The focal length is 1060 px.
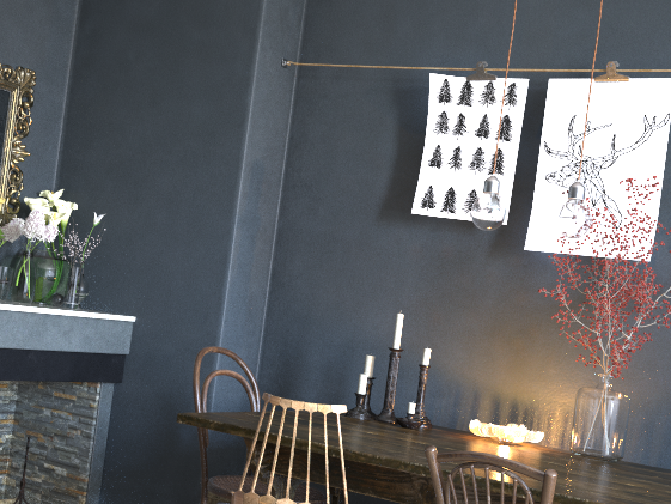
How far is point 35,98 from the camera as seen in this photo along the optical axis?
4.88 m

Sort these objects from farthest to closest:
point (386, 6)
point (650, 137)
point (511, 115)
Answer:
point (386, 6)
point (511, 115)
point (650, 137)

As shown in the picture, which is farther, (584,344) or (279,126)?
(279,126)

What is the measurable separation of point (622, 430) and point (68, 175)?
2796 mm

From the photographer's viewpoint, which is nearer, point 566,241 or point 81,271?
point 566,241

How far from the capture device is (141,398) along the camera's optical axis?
4.61 m

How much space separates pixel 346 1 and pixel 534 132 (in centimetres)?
107

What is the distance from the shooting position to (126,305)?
471cm

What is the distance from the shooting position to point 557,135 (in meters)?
4.00

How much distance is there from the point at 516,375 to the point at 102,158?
2.14 meters

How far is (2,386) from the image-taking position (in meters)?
4.77

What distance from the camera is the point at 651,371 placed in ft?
12.5

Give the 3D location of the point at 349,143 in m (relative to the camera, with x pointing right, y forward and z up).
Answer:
(0.06, 4.57, 0.46)

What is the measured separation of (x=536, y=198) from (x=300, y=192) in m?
1.11

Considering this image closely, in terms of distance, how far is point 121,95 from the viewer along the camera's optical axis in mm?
4869

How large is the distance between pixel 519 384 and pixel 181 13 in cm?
219

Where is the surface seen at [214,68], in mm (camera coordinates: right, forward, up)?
(-524, 4602, 790)

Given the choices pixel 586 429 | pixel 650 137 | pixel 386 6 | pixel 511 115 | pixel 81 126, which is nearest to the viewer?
pixel 586 429

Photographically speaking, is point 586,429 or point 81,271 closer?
point 586,429

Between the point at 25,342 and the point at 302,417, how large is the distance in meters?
1.22

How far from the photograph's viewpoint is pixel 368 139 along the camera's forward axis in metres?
4.52

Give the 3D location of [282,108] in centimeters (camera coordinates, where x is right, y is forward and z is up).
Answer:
(-23, 469, 63)

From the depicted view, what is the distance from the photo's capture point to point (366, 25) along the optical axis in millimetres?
4590
